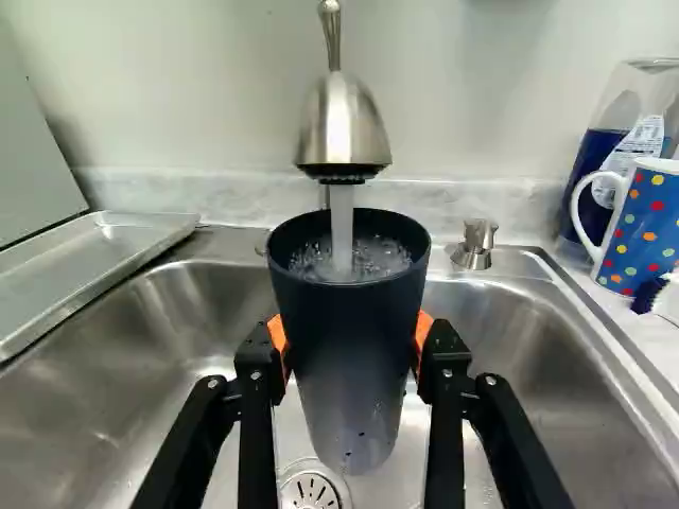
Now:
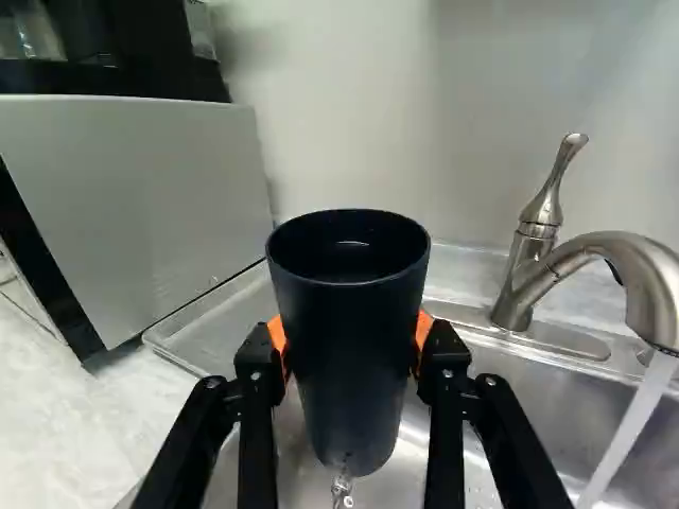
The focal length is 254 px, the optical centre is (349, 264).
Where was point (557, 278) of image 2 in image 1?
hidden
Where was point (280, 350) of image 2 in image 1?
on the gripper
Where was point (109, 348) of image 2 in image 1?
out of view
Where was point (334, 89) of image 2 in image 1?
out of view
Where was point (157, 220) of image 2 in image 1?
out of view
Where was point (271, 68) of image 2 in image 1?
out of view
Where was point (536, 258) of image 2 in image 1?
hidden
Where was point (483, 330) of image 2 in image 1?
hidden
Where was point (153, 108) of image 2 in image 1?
out of view
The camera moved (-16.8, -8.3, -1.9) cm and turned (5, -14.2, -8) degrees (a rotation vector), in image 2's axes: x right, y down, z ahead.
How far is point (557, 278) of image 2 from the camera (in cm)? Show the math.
In image 1: hidden, so can't triangulate
Depth by eye ≈ 27.9 cm
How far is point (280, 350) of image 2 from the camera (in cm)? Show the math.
In image 1: it moves with the camera, so can't triangulate
Depth by eye ≈ 13.6 cm
